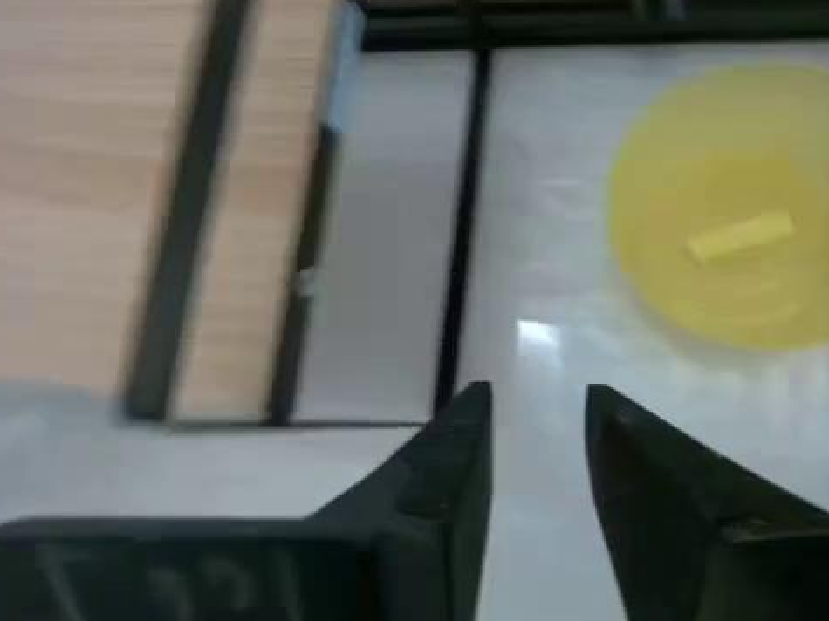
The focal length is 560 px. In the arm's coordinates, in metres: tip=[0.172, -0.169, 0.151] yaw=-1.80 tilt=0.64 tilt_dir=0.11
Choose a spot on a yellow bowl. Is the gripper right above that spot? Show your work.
Yellow bowl: at (772, 204)
Going straight down, the gripper lands at: (591, 428)
Offset right in the picture ≈ 0.090 m
Offset up in the picture ≈ 0.104 m
Picture right, in the arm's axes = (cos(yaw), sin(yaw)) = (cos(-1.80), sin(-1.80)) = (-0.227, -0.974)
Picture up, in the arm's axes = (-sin(yaw), cos(yaw)) = (0.974, -0.227)
Move = offset right × picture right + offset up × picture up = 0.090 × (-0.227, -0.974) + 0.104 × (0.974, -0.227) = (0.081, -0.111) m
Goal = tip + move = (0.172, -0.169) + (0.081, -0.111) = (0.253, -0.280) m
Length of the move = √(0.081² + (-0.111)²) = 0.137 m
Lined up (within 0.02 m)? 0.137 ≥ 0.02, so no
